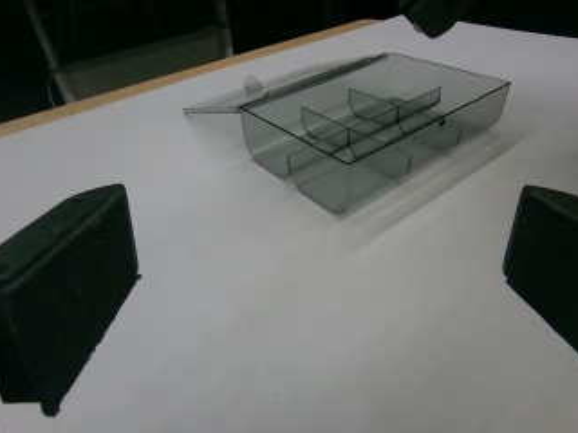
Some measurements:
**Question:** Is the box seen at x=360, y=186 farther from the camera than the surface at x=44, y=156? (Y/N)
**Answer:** N.

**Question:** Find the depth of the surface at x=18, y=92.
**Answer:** About 1617 millimeters.

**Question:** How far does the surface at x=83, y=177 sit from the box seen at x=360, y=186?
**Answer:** About 237 millimeters.

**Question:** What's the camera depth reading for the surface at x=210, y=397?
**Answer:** About 175 millimeters.

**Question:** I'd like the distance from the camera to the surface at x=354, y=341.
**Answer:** About 192 millimeters.

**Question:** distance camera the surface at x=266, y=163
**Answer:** About 320 millimeters.

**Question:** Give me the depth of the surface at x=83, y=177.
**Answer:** About 337 millimeters.

